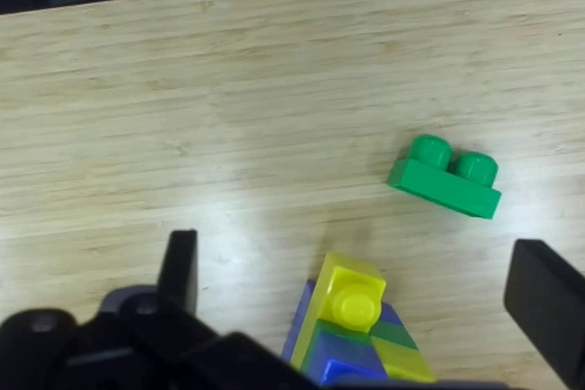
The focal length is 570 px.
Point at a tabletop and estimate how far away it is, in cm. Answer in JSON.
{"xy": [66, 136], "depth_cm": 40.8}
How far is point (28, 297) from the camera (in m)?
0.42
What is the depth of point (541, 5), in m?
0.39
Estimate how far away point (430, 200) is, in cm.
39.1
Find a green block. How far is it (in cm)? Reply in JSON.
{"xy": [445, 185], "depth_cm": 37.5}
